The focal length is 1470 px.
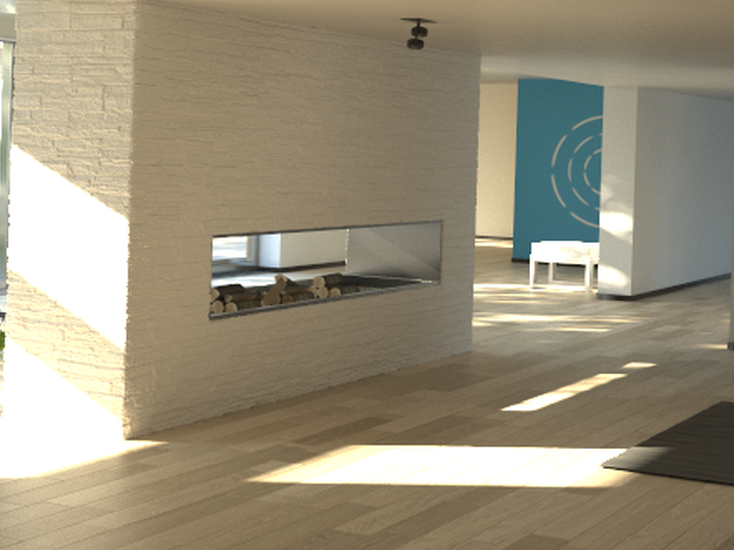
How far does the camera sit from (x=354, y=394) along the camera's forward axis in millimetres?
7974

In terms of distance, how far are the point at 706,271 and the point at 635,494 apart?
10124 mm

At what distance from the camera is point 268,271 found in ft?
50.0

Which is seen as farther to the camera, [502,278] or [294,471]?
[502,278]

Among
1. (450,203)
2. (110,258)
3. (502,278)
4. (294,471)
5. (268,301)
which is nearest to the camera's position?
(294,471)

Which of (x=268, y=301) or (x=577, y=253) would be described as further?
(x=577, y=253)

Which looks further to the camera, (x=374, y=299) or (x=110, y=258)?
(x=374, y=299)

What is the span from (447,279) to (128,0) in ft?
11.9

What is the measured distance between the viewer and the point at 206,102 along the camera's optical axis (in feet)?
22.8

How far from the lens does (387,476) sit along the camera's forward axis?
6.05 metres

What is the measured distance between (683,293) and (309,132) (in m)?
7.52

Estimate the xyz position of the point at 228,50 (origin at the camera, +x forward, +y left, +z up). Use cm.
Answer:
(705, 67, 108)

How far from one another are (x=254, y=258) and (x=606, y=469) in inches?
364

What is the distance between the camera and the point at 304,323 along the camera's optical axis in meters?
7.89

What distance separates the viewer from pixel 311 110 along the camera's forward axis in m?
7.78

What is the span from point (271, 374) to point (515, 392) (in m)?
1.44

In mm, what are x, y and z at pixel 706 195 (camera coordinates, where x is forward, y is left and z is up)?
(15485, -3571, 842)

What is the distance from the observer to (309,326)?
7930 millimetres

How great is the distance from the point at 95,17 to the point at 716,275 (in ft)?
35.4

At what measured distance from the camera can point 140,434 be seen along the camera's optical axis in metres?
6.68

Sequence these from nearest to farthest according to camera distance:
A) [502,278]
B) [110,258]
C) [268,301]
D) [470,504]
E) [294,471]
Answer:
[470,504] → [294,471] → [110,258] → [268,301] → [502,278]

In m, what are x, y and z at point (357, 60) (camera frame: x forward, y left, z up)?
(8.20, 0.05, 1.20)

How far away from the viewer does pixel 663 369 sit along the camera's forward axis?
927 centimetres
